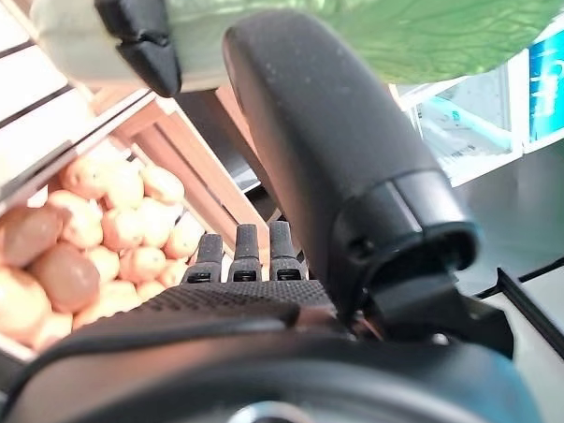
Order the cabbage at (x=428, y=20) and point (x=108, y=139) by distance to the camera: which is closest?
the cabbage at (x=428, y=20)
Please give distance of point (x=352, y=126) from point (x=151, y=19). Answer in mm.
137 millimetres
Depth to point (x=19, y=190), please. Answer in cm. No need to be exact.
25 centimetres
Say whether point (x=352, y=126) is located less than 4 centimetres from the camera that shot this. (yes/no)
no
